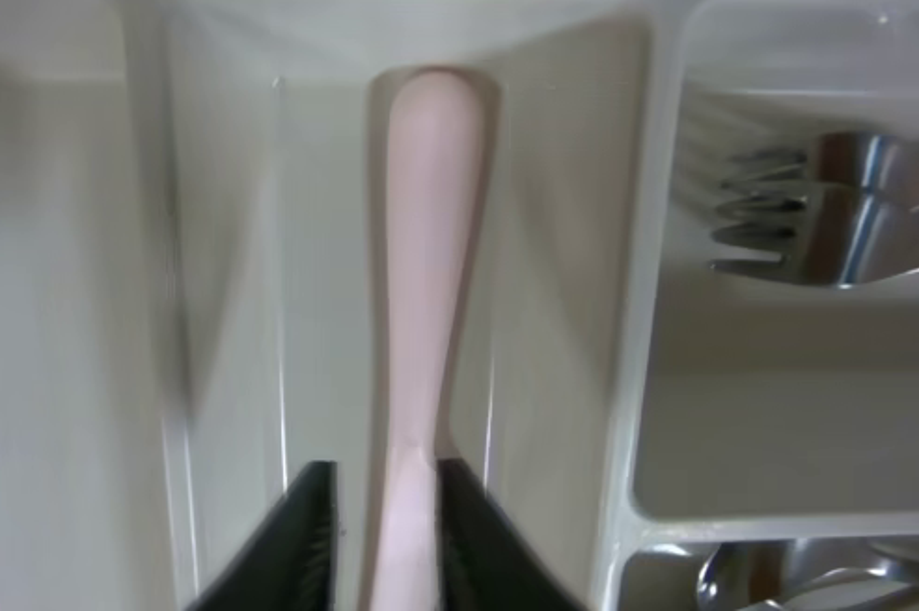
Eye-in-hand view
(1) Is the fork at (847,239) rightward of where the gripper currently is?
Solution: yes
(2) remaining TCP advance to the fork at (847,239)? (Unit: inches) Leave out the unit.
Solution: 2.5
